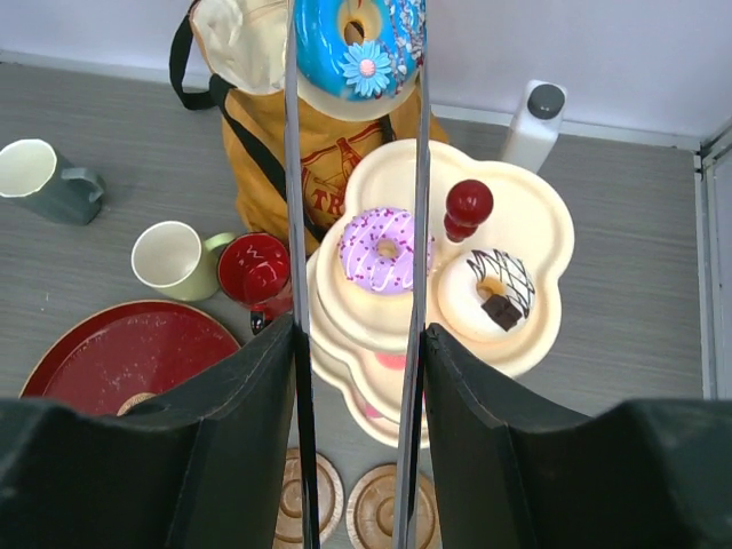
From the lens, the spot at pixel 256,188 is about 21.3 inches away.
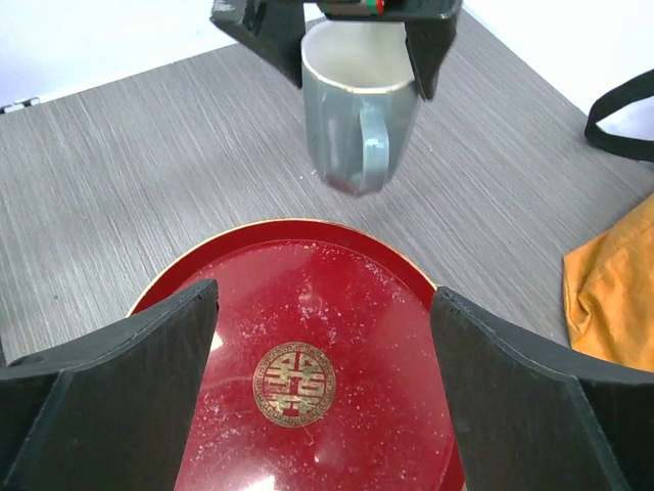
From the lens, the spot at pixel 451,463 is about 12.4 inches away.
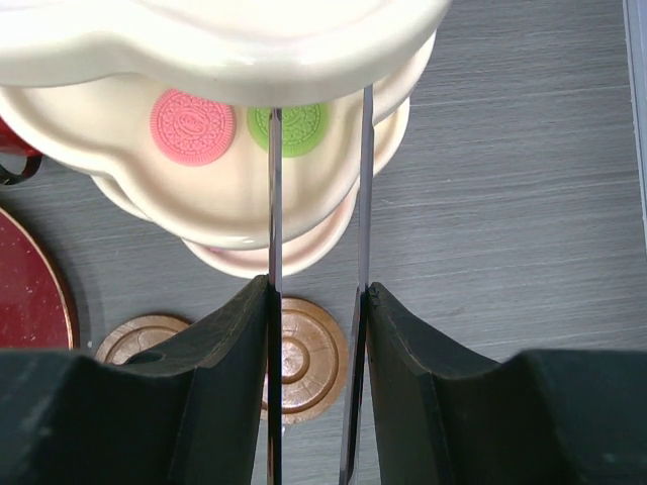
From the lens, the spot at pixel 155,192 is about 8.0 inches away.
